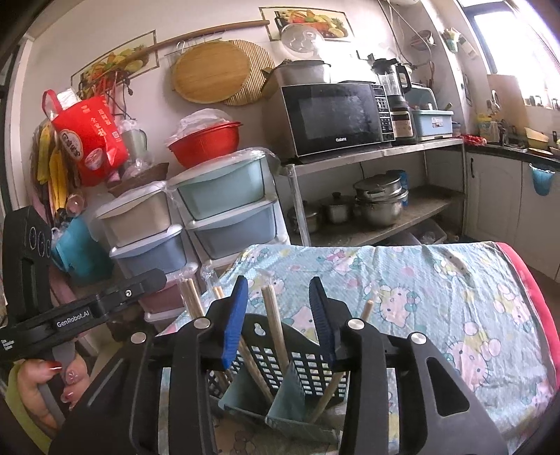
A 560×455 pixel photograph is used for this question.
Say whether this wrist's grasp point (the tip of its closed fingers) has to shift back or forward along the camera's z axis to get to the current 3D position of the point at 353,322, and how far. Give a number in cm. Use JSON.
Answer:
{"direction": "back", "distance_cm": 5.1}

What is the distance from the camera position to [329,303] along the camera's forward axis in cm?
9.4

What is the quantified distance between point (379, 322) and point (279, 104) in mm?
694

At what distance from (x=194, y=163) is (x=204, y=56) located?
613 mm

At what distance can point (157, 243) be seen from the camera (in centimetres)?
66.8

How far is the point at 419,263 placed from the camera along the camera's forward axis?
0.39 metres

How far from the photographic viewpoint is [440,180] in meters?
1.15

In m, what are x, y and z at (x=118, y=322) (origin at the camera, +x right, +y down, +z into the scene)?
(-0.838, 0.485, 0.820)

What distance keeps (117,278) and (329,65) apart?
4.724 feet

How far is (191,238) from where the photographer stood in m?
0.75

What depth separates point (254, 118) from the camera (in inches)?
36.33

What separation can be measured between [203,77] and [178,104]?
17.2 cm

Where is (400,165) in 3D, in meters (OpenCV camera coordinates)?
(0.808, -0.427, 1.208)

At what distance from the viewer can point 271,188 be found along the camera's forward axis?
2.458 ft

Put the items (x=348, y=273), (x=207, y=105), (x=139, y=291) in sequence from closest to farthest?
(x=139, y=291), (x=348, y=273), (x=207, y=105)

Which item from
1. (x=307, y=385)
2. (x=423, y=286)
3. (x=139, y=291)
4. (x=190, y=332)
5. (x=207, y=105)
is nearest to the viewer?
(x=190, y=332)

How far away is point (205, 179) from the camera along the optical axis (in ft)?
2.06

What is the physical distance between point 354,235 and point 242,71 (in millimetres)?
920

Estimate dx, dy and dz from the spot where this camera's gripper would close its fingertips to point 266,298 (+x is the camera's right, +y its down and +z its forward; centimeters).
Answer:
(-1.0, 1.6, 3.2)

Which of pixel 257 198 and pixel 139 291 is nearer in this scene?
pixel 139 291

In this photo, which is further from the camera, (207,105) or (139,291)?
(207,105)

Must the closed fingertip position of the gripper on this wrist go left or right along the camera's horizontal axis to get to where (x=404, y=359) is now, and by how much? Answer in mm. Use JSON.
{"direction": "right", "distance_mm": 47}

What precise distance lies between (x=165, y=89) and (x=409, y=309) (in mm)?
1206

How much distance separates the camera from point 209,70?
0.76 m

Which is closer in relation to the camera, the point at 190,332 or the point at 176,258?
the point at 190,332

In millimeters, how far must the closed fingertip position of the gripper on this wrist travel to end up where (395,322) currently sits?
270

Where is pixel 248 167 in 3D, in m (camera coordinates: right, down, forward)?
(-0.095, -0.201, 0.672)
